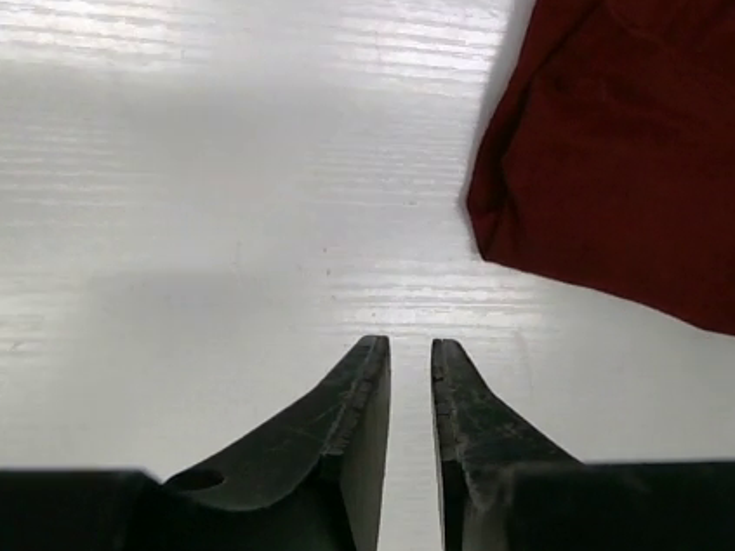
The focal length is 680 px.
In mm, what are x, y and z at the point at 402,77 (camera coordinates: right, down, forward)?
(12, -67, 231)

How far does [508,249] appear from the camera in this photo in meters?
0.25

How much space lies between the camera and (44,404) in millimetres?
231

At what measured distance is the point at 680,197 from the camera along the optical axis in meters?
0.25

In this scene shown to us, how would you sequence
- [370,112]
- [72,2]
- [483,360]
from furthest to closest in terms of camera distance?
[483,360], [370,112], [72,2]

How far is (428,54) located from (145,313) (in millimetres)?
129

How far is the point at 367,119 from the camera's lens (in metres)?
0.23

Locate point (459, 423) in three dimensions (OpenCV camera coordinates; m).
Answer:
(0.013, 0.020, 0.094)

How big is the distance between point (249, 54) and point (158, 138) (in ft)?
0.13

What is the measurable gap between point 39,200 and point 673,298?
23.3 cm

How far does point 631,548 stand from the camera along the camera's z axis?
3.0cm

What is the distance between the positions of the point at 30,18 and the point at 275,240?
9.6 cm

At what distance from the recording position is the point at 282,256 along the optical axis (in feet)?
0.78

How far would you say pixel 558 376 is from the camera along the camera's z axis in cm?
27.4

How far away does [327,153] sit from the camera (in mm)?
232

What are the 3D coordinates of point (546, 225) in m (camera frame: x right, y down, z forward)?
(0.066, -0.019, 0.247)

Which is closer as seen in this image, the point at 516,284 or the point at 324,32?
the point at 324,32

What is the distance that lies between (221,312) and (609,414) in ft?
0.55

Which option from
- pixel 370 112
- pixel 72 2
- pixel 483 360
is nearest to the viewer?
pixel 72 2

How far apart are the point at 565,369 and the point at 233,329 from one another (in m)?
0.13

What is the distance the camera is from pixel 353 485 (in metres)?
0.09
